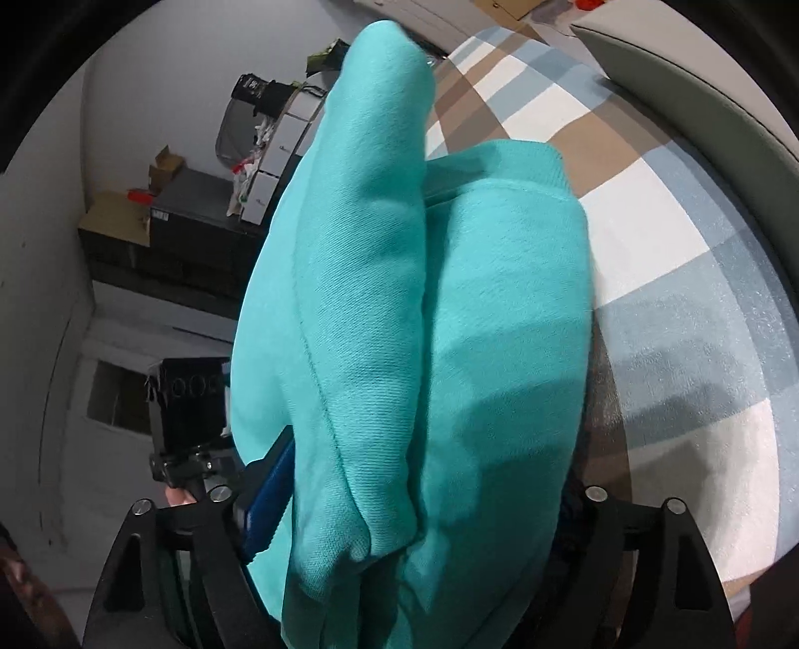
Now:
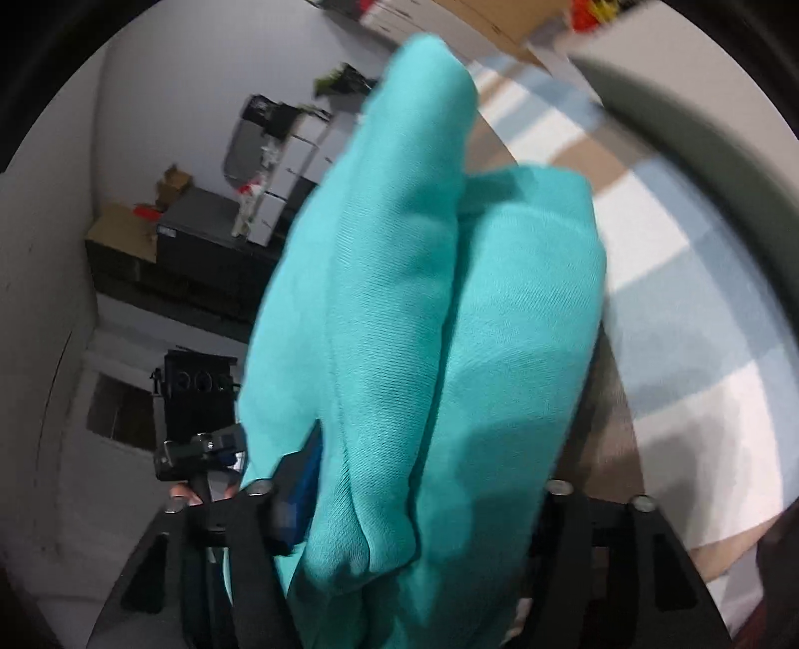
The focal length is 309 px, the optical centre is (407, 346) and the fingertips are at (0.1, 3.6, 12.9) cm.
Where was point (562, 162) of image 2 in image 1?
[559, 143]
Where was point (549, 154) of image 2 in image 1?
[547, 130]
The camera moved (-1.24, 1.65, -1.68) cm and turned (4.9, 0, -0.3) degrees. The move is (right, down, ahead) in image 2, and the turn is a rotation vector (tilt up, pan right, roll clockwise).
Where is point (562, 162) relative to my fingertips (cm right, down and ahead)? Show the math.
Match in image 1: (559, 143)
Lens distortion: too large to triangulate
Estimated depth ≈ 16.2 cm
Right of the camera ≈ 10.5 cm
Down from the camera ≈ -12.4 cm
Offset = (right, down, depth) - fingertips = (10.5, -12.4, 16.2) - (0.1, 3.6, 12.9) = (10.4, -16.0, 3.3) cm
Would closing now pinch that exact spot? no
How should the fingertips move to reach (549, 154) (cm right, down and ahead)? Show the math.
Match in image 1: (547, 130)
Lens distortion: too large to triangulate
Estimated depth ≈ 17.3 cm
Right of the camera ≈ 10.2 cm
Down from the camera ≈ -13.8 cm
Offset = (right, down, depth) - fingertips = (10.2, -13.8, 17.3) - (0.1, 3.6, 12.9) = (10.1, -17.4, 4.4) cm
Would closing now pinch that exact spot? no
